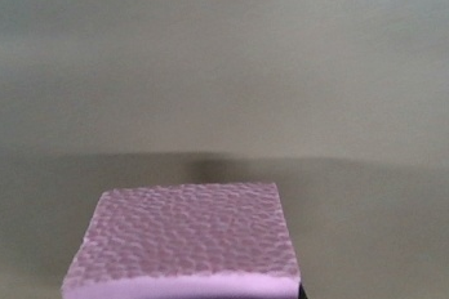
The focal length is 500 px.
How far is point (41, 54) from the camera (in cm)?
20.3
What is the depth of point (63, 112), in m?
0.209
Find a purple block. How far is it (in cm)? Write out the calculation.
Pixel: (179, 289)
Edges: (63, 298), (297, 295)
Apparent size = sqrt((297 - 63)**2 + (298 - 295)**2) = 234 px
True size ~ 5.7 cm
Distance = focal length * true size / apparent size = 500 * 5.7 / 234 = 12.2 cm
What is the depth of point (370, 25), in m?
0.195
